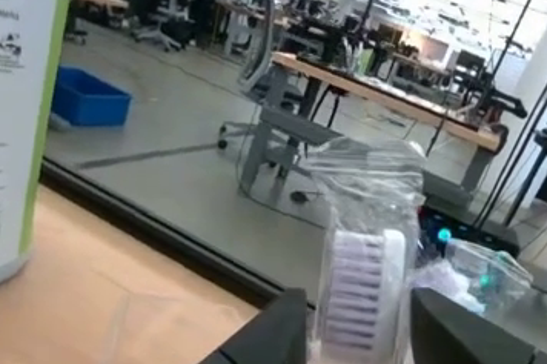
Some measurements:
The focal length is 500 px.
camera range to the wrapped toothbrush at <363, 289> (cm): 11
